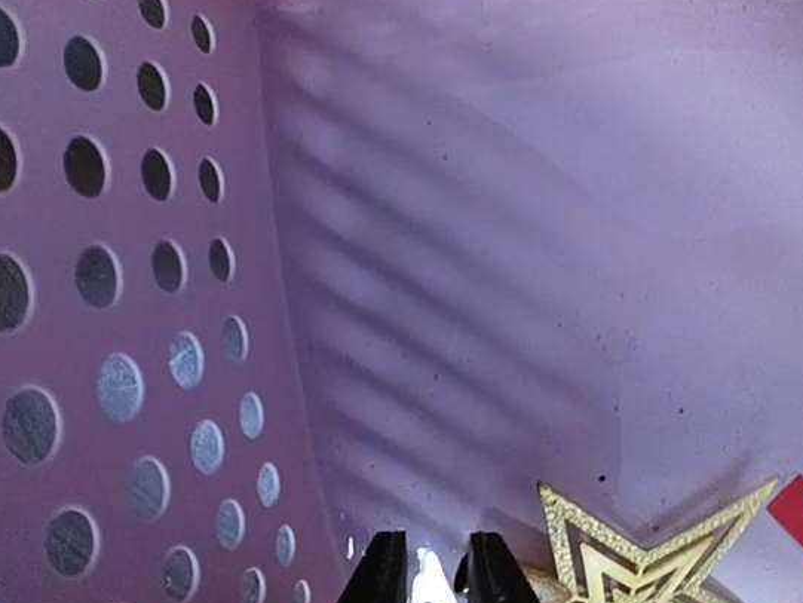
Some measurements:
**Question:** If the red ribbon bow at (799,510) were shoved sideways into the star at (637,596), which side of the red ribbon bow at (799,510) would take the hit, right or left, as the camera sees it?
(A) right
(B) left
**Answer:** B

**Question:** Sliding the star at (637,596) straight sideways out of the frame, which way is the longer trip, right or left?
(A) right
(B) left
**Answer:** B

